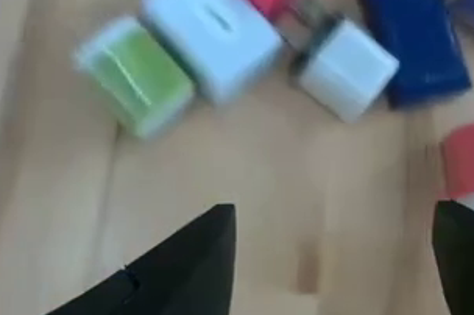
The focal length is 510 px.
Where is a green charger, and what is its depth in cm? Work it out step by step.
Location: (133, 74)
Edges: (95, 32), (171, 119)
Size in the image = sqrt((171 - 95)^2 + (119 - 32)^2) = 116 px
Real size: about 4.1 cm
Depth = focal length * real size / size in the image = 510 * 4.1 / 116 = 18.0 cm
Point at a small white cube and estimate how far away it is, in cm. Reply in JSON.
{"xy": [348, 72], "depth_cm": 19.6}
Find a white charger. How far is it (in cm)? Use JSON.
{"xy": [211, 24], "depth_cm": 19.5}
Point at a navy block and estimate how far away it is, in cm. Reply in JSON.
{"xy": [418, 11], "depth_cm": 22.2}
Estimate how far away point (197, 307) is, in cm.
7.7
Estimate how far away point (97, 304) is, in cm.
6.5
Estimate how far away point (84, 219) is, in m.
0.192
